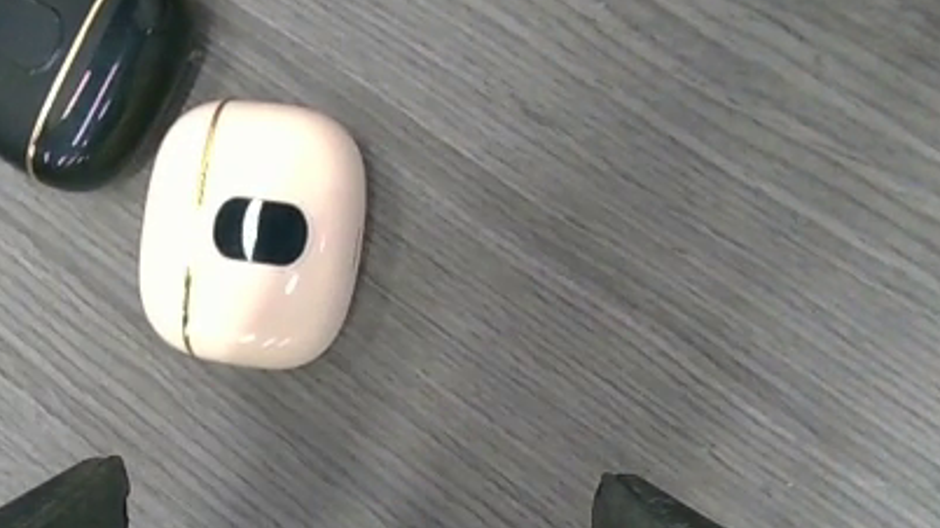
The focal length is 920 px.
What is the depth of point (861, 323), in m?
0.173
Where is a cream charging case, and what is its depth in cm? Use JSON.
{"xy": [253, 225], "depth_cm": 17.5}
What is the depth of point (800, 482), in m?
0.177
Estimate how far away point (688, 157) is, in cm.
17.9
